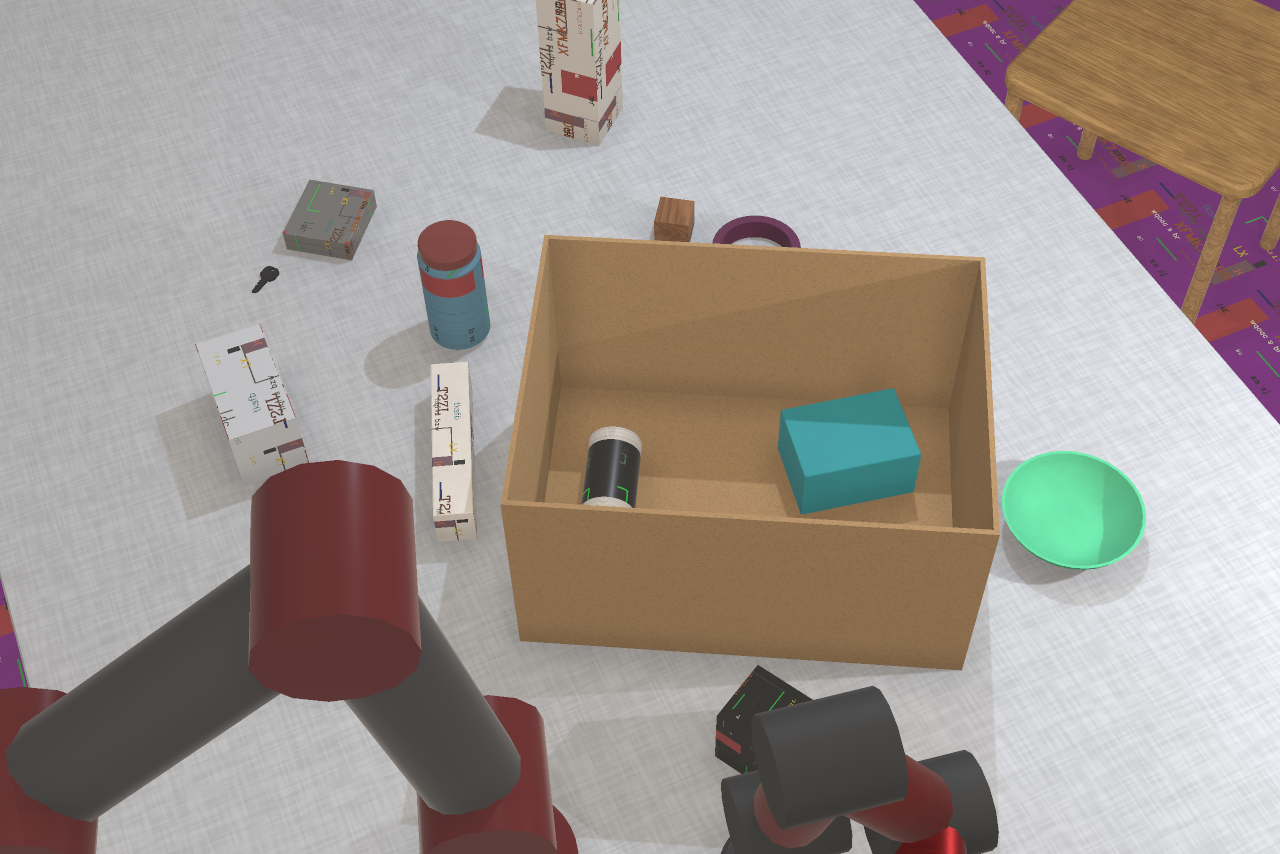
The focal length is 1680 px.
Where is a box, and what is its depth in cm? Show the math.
Location: (252, 404)
Opposite edges: (220, 415), (285, 392)
Apparent span = √((285 − 220)² + (415 − 392)²) = 69 px
Actual span ≈ 6.4 cm
Depth = focal length × actual span / apparent span = 1680 × 6.4 / 69 = 155.8 cm
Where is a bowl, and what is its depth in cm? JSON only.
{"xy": [1073, 510], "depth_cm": 161.0}
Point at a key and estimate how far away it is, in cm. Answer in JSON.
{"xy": [266, 277], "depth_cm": 180.8}
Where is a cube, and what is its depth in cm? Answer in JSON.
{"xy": [674, 220], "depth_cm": 180.2}
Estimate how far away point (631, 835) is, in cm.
142.2
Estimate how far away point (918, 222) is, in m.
1.847
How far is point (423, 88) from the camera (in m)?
1.991
